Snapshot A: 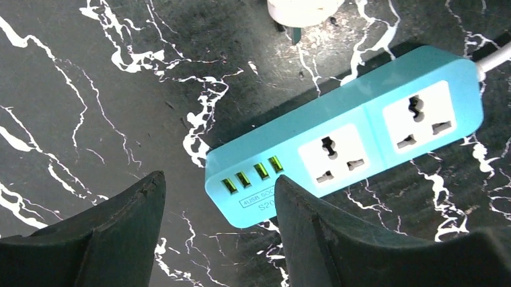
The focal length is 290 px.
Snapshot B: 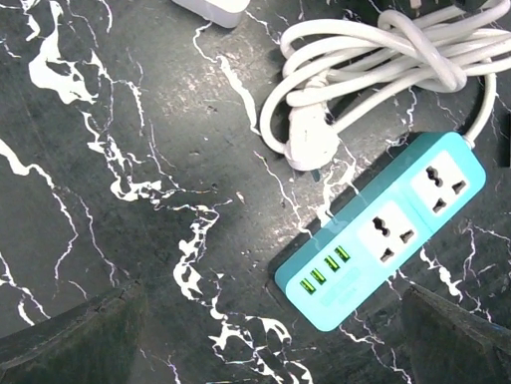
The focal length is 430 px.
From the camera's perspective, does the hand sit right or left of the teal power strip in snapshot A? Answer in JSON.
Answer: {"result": "left"}
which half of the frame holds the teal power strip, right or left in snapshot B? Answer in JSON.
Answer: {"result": "right"}
